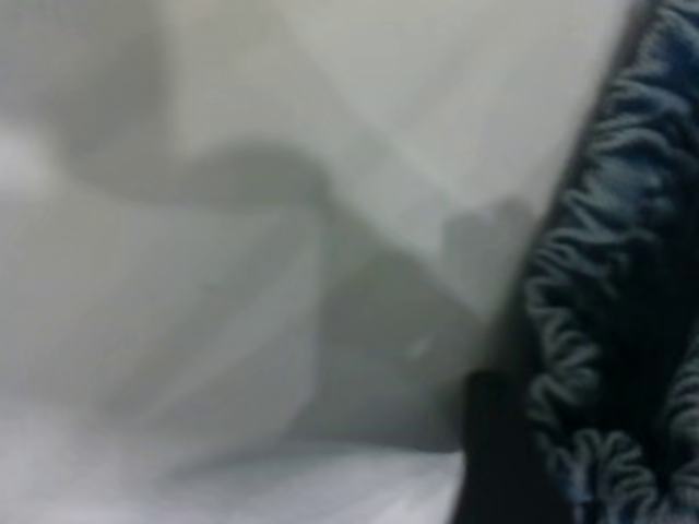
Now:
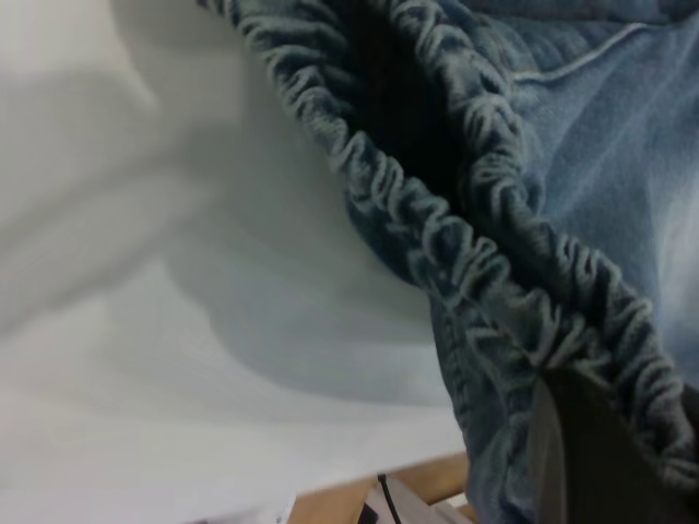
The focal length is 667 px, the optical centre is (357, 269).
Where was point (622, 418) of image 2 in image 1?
on the gripper
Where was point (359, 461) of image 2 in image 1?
out of view
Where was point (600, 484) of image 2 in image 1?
on the gripper
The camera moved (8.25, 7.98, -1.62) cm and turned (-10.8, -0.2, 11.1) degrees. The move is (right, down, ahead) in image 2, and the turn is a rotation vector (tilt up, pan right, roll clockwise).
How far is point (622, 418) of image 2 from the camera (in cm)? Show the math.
Match in image 1: it moves with the camera, so can't triangulate
Depth: about 11.1 cm
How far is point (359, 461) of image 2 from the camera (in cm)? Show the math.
Match in image 1: out of view, so can't triangulate
Depth: about 31.8 cm
